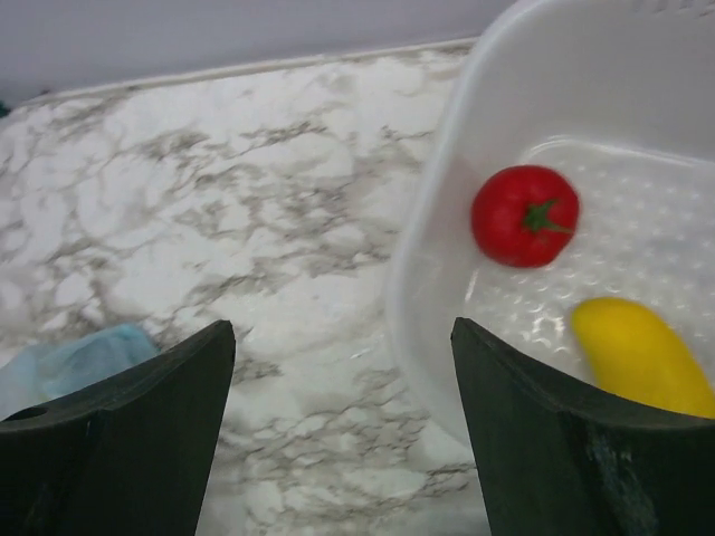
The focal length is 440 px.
Which direction and how far sideways to align the fingertips with the red tomato seen at (524, 216)? No need to be exact. Reply in plain English. The side-to-side move that centers the gripper on the red tomato seen at (524, 216) is 131 mm to the right.
right shift needed to reach the white tub seen at (436, 257)? yep
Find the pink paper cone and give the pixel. I don't see the pink paper cone anywhere in the frame.
